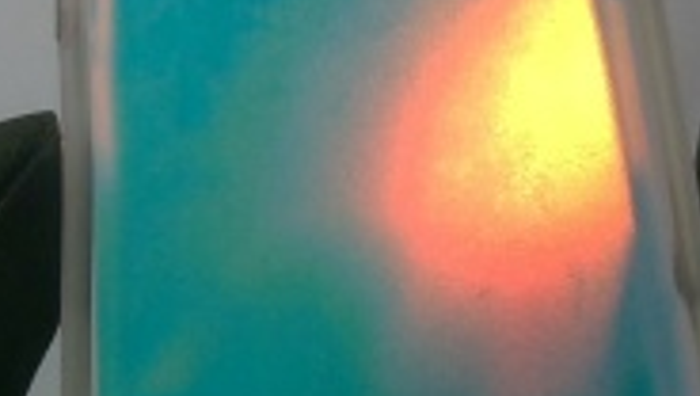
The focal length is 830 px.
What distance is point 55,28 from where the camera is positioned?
274 millimetres

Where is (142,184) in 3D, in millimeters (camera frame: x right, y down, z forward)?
(-22, -1, 86)

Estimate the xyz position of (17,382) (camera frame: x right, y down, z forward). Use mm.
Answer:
(-34, 19, 84)

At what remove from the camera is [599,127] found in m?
0.090

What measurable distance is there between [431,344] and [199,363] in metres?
0.024

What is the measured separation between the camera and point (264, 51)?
0.291 feet

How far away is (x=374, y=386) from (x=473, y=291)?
1.4 cm

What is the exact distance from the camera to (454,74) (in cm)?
9.0

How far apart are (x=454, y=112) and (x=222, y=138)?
0.025m

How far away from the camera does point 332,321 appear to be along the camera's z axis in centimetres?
8.6

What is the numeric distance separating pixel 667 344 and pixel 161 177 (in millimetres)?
55

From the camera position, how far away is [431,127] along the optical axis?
89mm

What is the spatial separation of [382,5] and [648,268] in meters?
0.039

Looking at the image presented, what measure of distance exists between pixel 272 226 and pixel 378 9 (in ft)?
0.087

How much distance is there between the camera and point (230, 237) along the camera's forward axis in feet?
0.283

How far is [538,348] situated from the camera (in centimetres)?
8.7

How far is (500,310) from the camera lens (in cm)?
8.7

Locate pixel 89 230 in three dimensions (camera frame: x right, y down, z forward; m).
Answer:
(-0.027, 0.003, 0.085)
